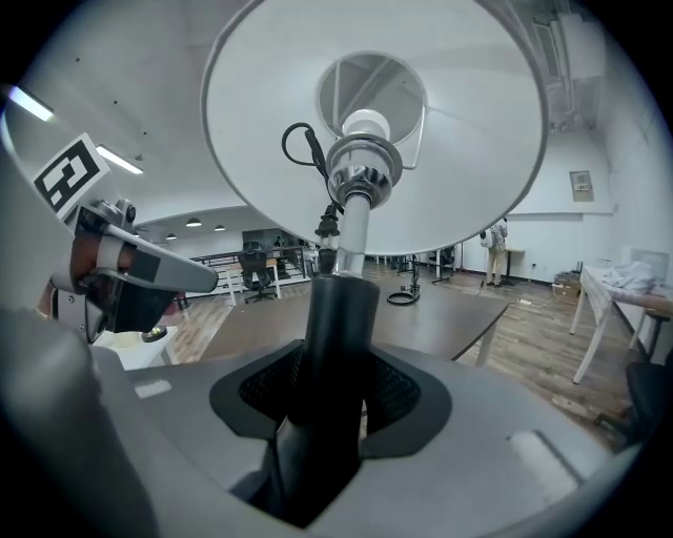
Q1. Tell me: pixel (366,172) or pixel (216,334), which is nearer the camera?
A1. Pixel (366,172)

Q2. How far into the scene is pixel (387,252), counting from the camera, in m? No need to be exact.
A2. Approx. 0.17 m

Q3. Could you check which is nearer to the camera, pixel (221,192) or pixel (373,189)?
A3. Pixel (373,189)

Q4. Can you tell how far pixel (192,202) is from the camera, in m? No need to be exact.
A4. Approx. 2.75 m

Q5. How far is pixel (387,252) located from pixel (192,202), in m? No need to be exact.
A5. Approx. 4.40 m

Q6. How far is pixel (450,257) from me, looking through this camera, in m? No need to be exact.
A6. Approx. 3.30 m

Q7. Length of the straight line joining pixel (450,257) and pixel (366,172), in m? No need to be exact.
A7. Approx. 4.20 m

